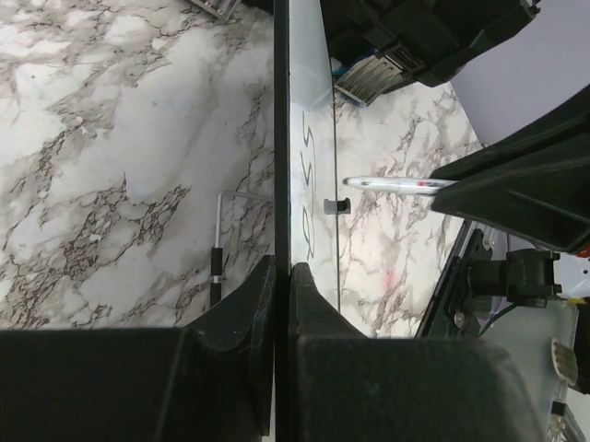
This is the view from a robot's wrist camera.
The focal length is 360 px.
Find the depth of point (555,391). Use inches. 33.6 in
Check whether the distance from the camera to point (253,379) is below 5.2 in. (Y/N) Y
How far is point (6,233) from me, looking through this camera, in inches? 9.8 in
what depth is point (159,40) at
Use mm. 335 mm
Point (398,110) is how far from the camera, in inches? 22.4 in
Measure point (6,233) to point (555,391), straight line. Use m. 1.092 m
